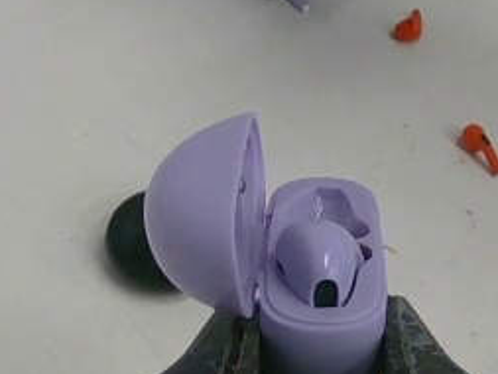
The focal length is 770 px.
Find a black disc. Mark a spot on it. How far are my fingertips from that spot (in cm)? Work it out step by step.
Where the fingertips would meet: pixel (326, 314), depth ≈ 14.9 cm
Black disc: pixel (130, 252), depth ≈ 31.5 cm
Forward = object depth - fingertip depth = 31.5 - 14.9 = 16.6 cm
Right of the fingertips ≈ -8.0 cm
Down from the fingertips ≈ -0.5 cm
Distance = sqrt(forward^2 + right^2 + down^2) = sqrt(16.6^2 + (-8.0)^2 + (-0.5)^2) = 18.4 cm
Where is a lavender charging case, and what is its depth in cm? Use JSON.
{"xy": [292, 260], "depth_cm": 12.1}
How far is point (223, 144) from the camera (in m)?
0.126
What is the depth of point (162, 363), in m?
0.310
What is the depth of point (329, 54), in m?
0.448
